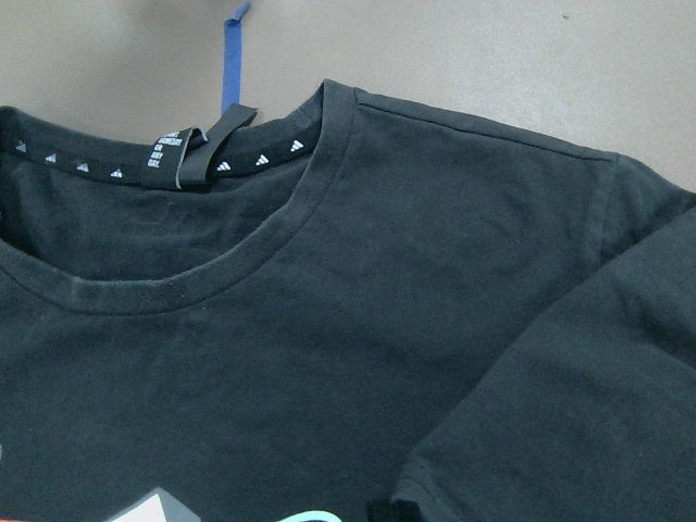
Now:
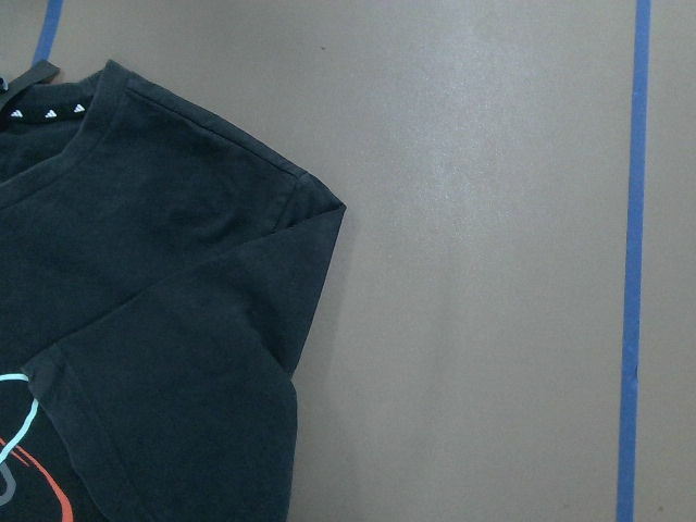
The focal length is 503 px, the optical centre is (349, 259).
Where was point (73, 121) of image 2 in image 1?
[290, 162]
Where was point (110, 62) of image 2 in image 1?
[327, 81]
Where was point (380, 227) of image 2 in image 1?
out of view
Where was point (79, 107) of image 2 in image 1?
[297, 143]
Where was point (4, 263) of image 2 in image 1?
[251, 356]
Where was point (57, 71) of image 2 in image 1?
[254, 111]
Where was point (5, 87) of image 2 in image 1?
[205, 138]
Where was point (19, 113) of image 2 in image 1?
[226, 166]
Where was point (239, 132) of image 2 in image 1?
[508, 127]
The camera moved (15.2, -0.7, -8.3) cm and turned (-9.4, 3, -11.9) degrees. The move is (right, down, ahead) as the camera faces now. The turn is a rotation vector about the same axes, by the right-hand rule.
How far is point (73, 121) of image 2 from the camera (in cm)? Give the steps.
In image 1: (290, 162)
Lens distortion: small
Without the rotation = (290, 162) rotated by (9.4, -3, 11.9) degrees = (291, 59)
Disparity in x = 291 - 73 = 218 px
Pixels from centre = 291 - 349 = -58 px
Depth = (focal length * move right - pixels from centre * move ahead) / disparity = (503 * 15.2 - (-58) * (-8.3)) / 218 = (7645.6 - 481.4) / 218 = 7164.2 / 218 = 32.9 cm
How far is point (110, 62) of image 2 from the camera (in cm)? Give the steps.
In image 1: (327, 81)
Lens distortion: small
Without the rotation = (327, 81) rotated by (9.4, -3, 11.9) degrees = (347, -22)
Disparity in x = 347 - 110 = 237 px
Pixels from centre = 347 - 349 = -2 px
Depth = (focal length * move right - pixels from centre * move ahead) / disparity = (503 * 15.2 - (-2) * (-8.3)) / 237 = (7645.6 - 16.6) / 237 = 7629 / 237 = 32.2 cm
